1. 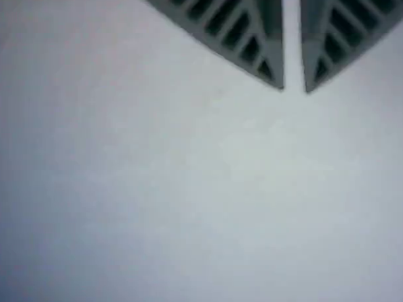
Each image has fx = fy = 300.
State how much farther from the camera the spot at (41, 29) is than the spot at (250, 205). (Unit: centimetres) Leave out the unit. 4.9
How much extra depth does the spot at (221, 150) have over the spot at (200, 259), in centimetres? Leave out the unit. 3.9
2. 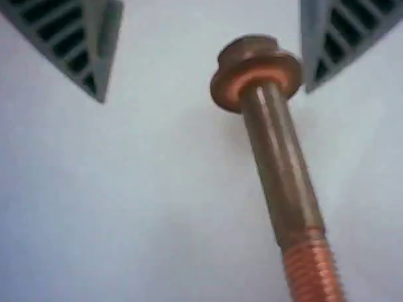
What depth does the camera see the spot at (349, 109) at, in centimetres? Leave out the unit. 16.0
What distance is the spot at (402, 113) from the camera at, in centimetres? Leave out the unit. 16.0
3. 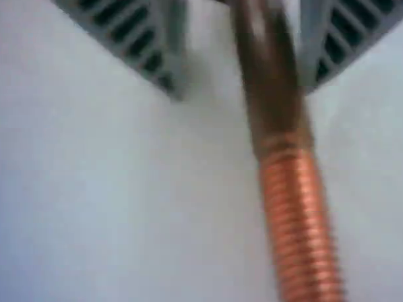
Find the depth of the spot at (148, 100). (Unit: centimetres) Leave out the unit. 12.6
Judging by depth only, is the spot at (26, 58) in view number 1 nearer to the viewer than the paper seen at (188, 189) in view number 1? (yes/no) No
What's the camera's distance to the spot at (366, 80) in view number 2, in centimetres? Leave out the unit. 15.1
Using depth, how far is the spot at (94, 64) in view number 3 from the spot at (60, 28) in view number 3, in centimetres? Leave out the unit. 1.7
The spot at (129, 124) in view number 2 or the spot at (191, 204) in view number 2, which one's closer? spot at (129, 124) in view number 2
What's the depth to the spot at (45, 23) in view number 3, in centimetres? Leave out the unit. 11.5
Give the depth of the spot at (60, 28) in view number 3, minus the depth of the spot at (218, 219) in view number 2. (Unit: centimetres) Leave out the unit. -8.5
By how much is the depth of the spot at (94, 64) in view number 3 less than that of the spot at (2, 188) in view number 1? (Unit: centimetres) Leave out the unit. 8.1
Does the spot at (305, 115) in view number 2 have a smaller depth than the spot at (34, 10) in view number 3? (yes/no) No
